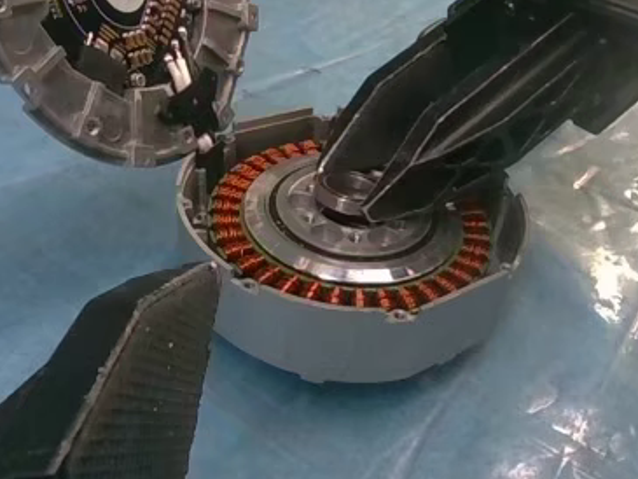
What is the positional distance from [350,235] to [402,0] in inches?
10.20

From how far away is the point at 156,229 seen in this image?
21.6cm

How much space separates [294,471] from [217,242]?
0.06m

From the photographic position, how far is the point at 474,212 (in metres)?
0.19

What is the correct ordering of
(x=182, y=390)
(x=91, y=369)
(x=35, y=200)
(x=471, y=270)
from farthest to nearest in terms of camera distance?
(x=35, y=200)
(x=471, y=270)
(x=182, y=390)
(x=91, y=369)

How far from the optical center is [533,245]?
0.23 metres

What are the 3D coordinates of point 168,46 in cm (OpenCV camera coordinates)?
(-4.0, -5.2, 19.0)

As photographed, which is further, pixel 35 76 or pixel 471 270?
pixel 471 270

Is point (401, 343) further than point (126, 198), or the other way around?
point (126, 198)

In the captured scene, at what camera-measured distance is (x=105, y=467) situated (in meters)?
0.07

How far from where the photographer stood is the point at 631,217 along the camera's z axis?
248 millimetres

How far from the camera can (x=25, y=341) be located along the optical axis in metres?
0.18

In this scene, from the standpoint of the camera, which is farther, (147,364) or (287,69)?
(287,69)

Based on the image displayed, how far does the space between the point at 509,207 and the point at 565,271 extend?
0.05m

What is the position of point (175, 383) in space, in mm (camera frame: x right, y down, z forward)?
(-18, 18, 89)

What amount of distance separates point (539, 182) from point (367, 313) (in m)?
0.14

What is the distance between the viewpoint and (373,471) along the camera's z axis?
0.16m

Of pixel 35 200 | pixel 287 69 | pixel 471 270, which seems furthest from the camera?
pixel 287 69

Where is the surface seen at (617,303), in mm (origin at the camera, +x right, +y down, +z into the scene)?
(96, 20, 212)

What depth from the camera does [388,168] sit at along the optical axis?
17.1cm

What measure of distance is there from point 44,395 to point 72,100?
10.7 cm

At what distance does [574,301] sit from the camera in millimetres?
211

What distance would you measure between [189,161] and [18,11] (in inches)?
2.20
